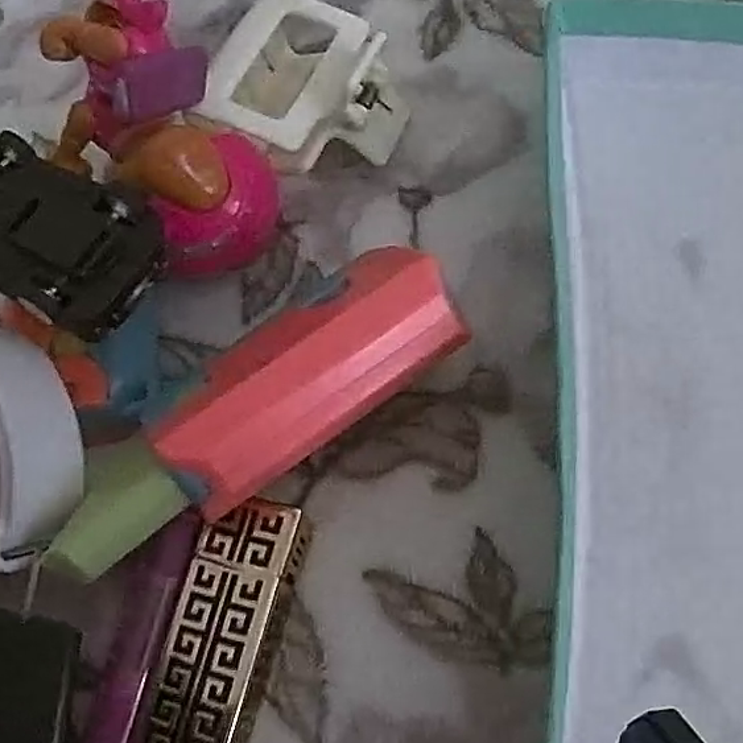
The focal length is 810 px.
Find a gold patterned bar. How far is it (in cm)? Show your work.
Position in the image: (217, 653)
Edge pixels: (155, 662), (261, 694)
Apparent size = sqrt((261 - 155)^2 + (694 - 662)^2) = 111 px
Physical size: about 2.3 cm
Depth = focal length * physical size / apparent size = 810 * 2.3 / 111 = 16.8 cm
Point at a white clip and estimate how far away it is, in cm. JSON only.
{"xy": [290, 94], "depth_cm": 20.2}
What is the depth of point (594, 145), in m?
0.189
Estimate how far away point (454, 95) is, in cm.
21.1
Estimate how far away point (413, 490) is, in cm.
17.8
